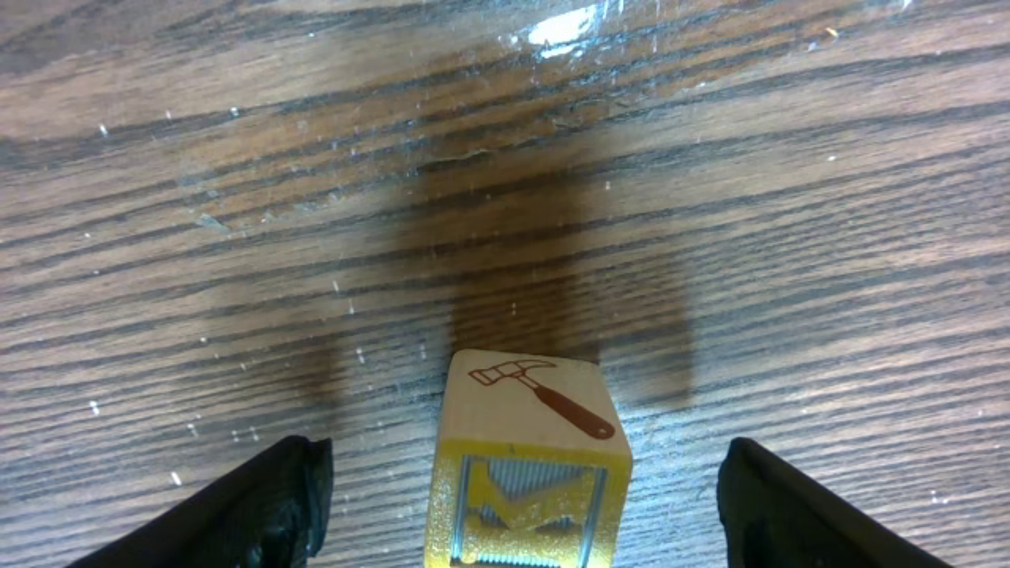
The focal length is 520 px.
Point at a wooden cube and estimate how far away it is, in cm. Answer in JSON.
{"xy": [531, 475], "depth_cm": 7.8}
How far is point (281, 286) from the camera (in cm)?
10.0
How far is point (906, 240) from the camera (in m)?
0.098
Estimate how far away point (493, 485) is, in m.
0.078
